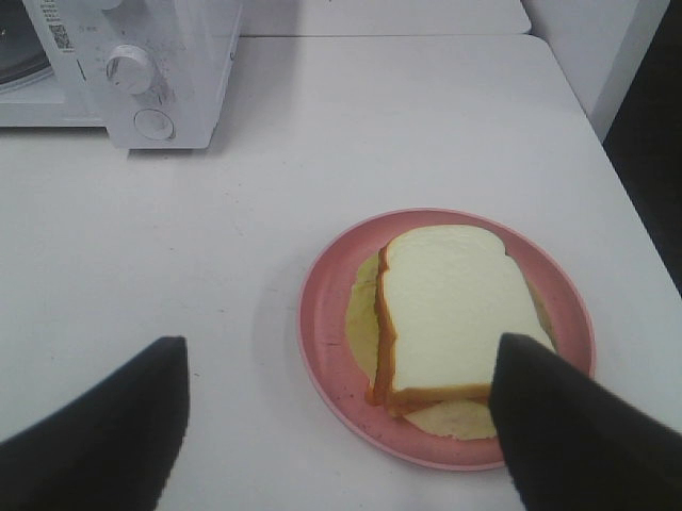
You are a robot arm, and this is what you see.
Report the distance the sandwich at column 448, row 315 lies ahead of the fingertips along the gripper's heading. 21.0 cm
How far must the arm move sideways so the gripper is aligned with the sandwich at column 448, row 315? 7.6 cm to the right
